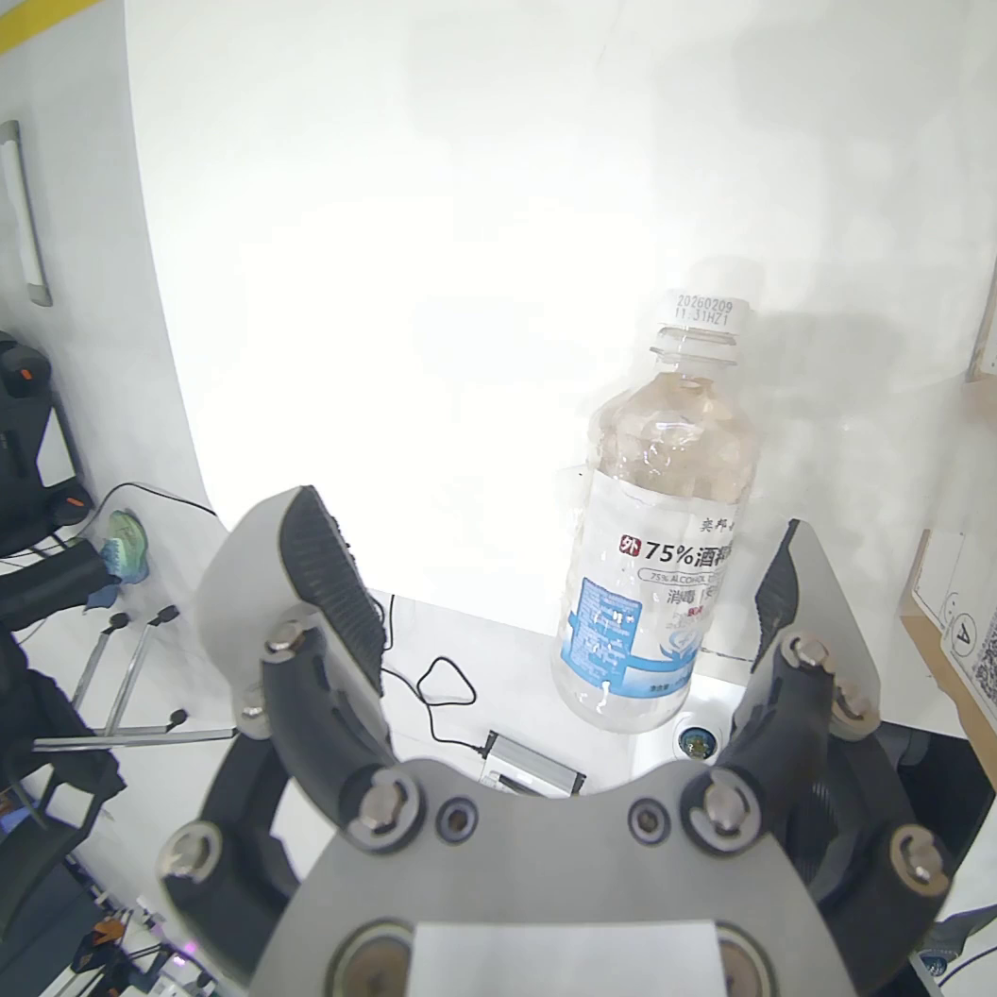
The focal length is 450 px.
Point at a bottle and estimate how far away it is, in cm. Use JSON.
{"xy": [672, 447], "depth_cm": 15.4}
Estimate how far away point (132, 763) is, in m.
2.18
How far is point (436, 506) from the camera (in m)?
0.26
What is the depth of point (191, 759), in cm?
190.1
